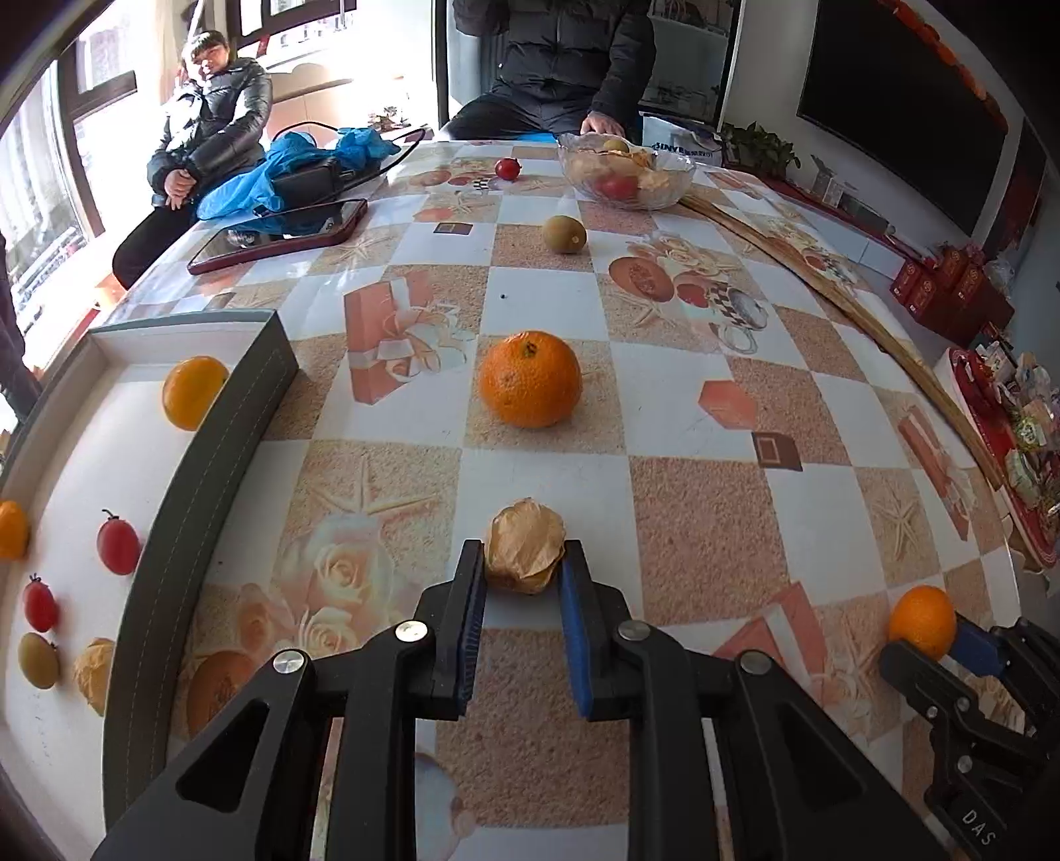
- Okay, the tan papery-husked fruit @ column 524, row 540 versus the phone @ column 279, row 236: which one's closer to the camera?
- The tan papery-husked fruit
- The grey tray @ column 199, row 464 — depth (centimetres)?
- 11.1 cm
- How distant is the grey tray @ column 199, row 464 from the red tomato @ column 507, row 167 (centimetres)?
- 34.7 cm
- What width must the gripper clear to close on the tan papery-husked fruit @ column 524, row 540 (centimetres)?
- 2.1 cm
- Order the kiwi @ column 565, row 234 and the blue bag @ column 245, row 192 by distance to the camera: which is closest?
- The kiwi
